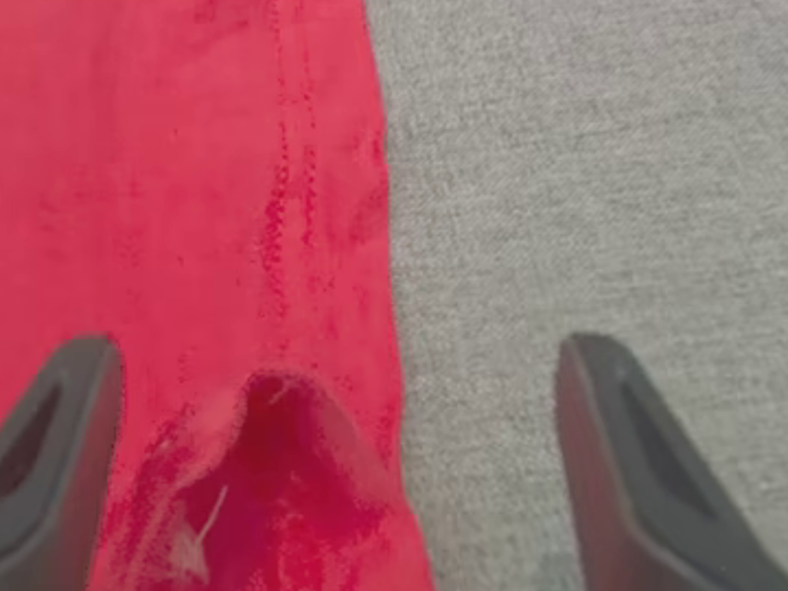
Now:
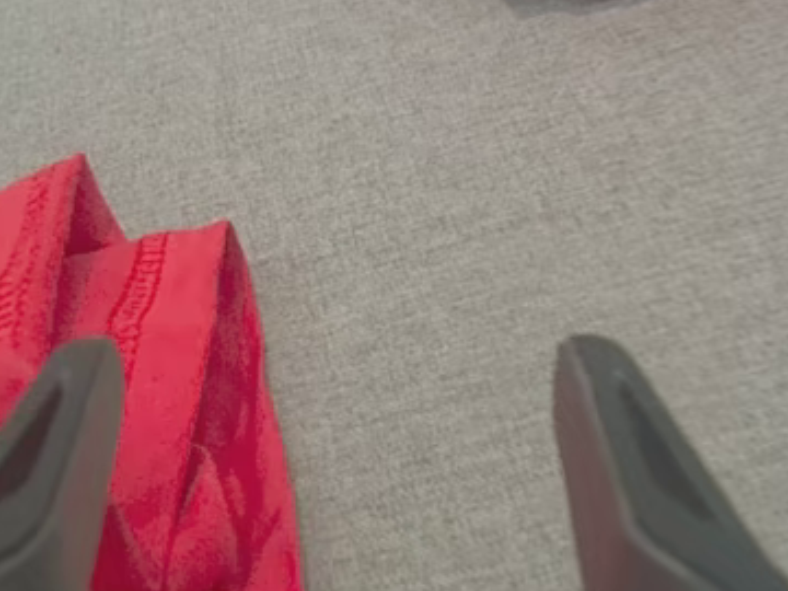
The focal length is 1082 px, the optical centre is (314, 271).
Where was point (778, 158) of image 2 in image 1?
out of view
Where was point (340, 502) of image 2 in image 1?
[475, 406]
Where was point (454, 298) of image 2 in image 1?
[613, 189]
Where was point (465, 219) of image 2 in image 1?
[621, 106]
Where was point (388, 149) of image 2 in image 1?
[524, 24]
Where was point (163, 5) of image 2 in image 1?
out of view
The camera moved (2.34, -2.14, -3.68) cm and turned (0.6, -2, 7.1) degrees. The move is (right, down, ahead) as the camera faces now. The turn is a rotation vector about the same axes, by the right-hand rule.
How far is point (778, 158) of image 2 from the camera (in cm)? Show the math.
Match in image 1: out of view, so can't triangulate
Depth: about 20.7 cm
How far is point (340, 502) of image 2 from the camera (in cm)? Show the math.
Match in image 1: (475, 406)
Lens distortion: small
Without the rotation = (475, 406) rotated by (-0.6, 2, -7.1) degrees = (530, 395)
Disparity in x = 530 - 340 = 190 px
Pixels from centre = 530 - 314 = 216 px
Depth = (focal length * move right - pixels from centre * move ahead) / disparity = (1082 * 2.34 - 216 * (-3.68)) / 190 = (2531.88 - (-794.88)) / 190 = 3326.76 / 190 = 17.5 cm
